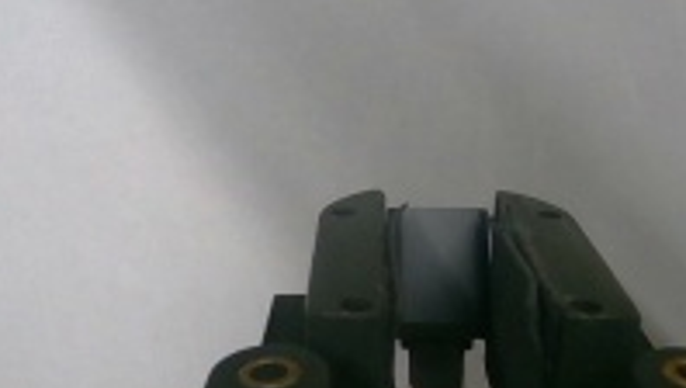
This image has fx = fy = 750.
The spot at pixel <590, 226> is how far from the camera? [millimeters] Leave out the unit.
=> 146
Depth of the spot at pixel <545, 285> from the viewer? [millimeters] Leave out the unit.
=> 81
need distance the spot at pixel <594, 368> to the spot at pixel <545, 285>
[millimeters] Leave out the unit.
=> 11
